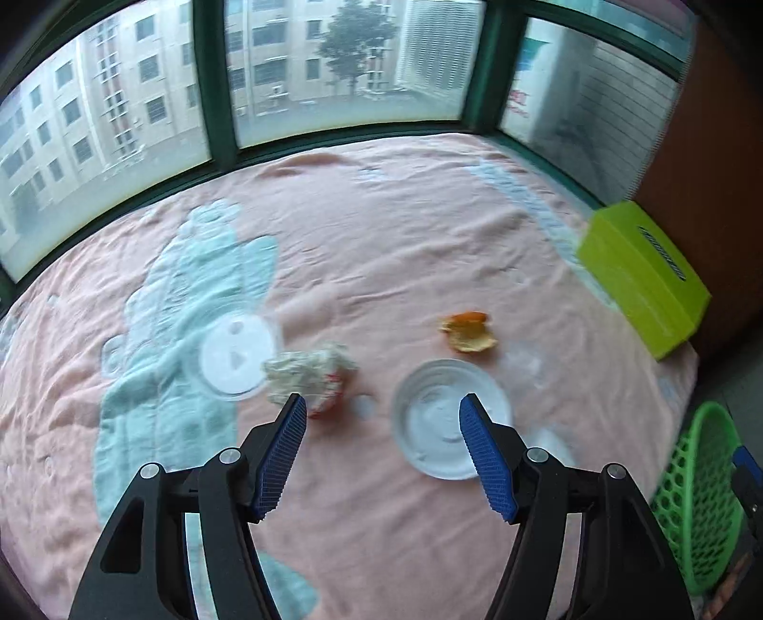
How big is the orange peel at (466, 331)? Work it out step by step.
Physical size ≈ 3.8 cm
Endpoints: (460, 313), (475, 353)
Size in the image = √((475 - 460)² + (353 - 313)²) = 43 px
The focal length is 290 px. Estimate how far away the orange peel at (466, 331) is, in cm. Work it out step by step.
Distance from the camera = focal length · physical size / size in the image = 290 · 3.8 / 43 = 25.6 cm
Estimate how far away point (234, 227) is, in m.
0.336
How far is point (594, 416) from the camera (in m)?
0.226
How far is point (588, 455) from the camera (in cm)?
20.4
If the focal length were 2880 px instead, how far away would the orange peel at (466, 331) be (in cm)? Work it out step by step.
Distance from the camera = focal length · physical size / size in the image = 2880 · 3.8 / 43 = 254.5 cm
